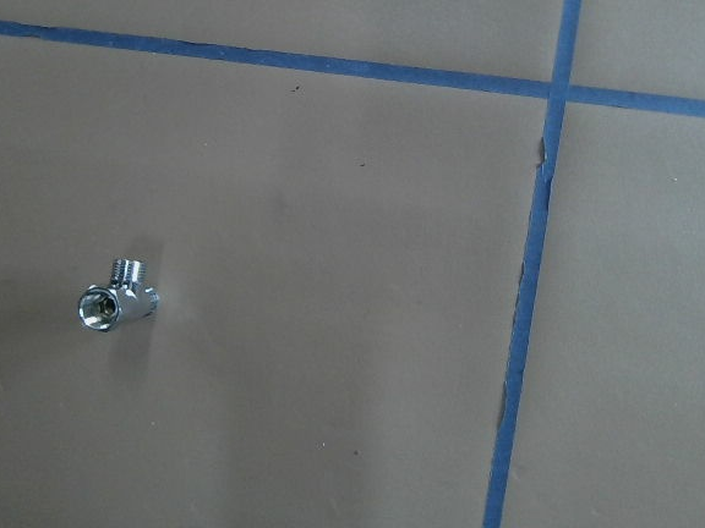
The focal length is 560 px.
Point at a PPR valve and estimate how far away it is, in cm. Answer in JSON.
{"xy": [124, 301], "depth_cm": 32.1}
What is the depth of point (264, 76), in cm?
36.4
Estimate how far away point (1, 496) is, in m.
0.377
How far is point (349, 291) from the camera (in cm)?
35.5
